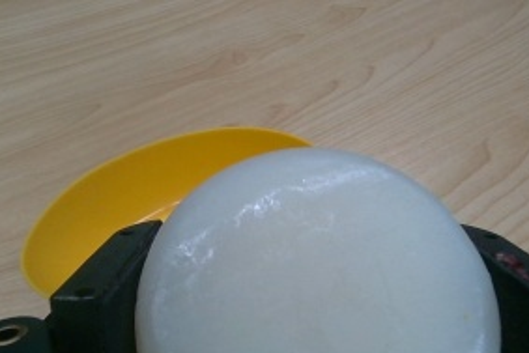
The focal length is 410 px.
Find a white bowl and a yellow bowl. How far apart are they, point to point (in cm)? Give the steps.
White bowl: pixel (318, 303), depth ≈ 6.8 cm
Yellow bowl: pixel (122, 200), depth ≈ 18.1 cm
Gap across the image ≈ 7.6 cm
Depth gap = 18.1 - 6.8 = 11.3 cm
Straight-line distance = √(gap across the image² + depth gap²) = √(7.6² + 11.3²) = 13.6 cm
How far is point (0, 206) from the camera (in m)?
0.224
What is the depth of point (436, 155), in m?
0.254
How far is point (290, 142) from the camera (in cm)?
18.6
